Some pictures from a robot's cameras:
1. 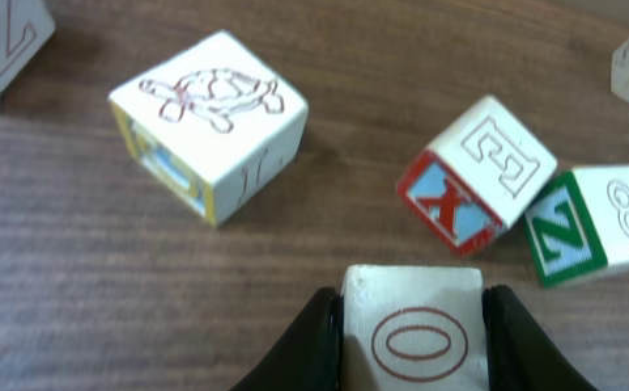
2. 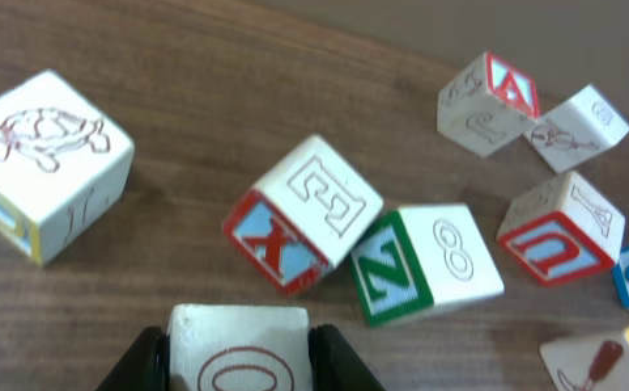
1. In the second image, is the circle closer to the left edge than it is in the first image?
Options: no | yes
yes
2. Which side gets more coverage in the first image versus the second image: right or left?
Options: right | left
left
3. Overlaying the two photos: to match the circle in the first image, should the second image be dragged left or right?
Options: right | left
right
